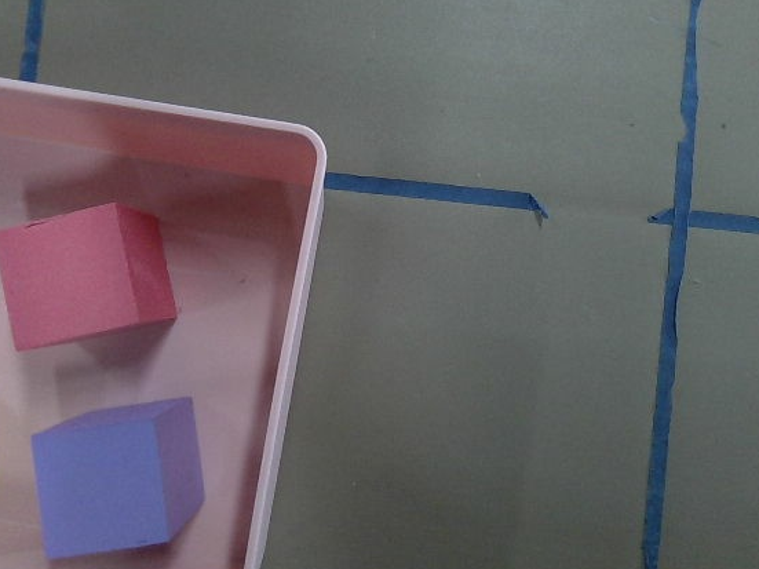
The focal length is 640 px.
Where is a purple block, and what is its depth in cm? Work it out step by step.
Position in the image: (117, 471)
Endpoints: (37, 490), (200, 466)
Apparent span = sqrt((200 - 37)^2 + (490 - 466)^2) = 165 px
Physical span: about 8.2 cm
Distance from the camera = focal length * physical span / apparent span = 640 * 8.2 / 165 = 31.8 cm
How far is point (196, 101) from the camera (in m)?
0.383
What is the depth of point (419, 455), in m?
0.372
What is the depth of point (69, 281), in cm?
31.5
